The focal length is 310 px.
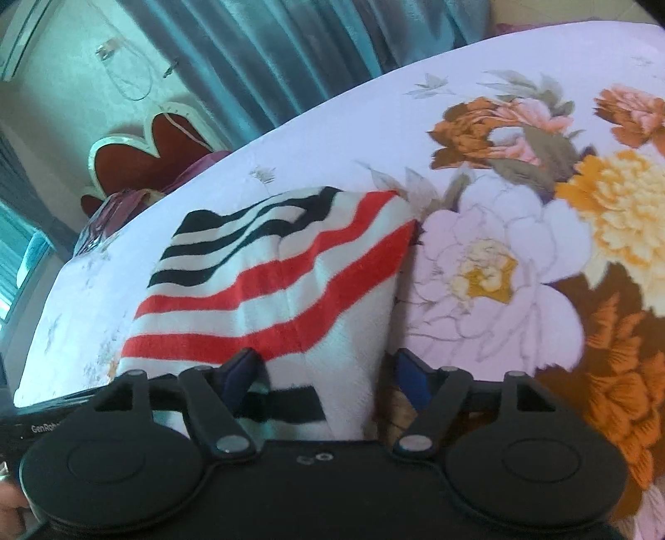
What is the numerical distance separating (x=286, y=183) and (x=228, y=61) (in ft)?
4.145

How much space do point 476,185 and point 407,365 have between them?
13.6cm

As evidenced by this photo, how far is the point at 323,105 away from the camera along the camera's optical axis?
1.274 ft

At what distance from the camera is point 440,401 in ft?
0.241

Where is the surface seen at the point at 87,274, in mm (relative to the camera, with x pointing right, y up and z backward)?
(-578, 19, -589)

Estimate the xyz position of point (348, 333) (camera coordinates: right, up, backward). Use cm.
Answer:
(0.9, -2.0, -12.0)

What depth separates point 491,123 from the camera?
202mm

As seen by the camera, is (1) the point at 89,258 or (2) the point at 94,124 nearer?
(1) the point at 89,258

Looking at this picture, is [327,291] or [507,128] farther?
[507,128]

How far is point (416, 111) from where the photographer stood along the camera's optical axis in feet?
0.872

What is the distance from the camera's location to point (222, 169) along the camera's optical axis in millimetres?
453

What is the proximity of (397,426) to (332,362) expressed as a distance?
41mm

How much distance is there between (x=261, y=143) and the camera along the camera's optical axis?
1.389ft

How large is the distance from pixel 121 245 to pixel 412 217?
0.613 metres

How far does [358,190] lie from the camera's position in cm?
24.0

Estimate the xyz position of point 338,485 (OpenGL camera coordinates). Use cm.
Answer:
(0.2, -3.6, -4.6)

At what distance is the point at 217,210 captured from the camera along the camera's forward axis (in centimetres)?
36.2

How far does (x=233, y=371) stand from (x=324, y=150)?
26.5 centimetres

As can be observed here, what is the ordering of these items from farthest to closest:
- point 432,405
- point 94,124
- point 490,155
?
point 94,124 > point 490,155 > point 432,405

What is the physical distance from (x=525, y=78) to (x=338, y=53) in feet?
3.848

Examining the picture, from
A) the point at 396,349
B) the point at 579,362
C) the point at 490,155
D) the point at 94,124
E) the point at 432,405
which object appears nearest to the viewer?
the point at 432,405

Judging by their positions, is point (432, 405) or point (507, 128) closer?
point (432, 405)

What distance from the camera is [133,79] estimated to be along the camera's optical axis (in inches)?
44.87
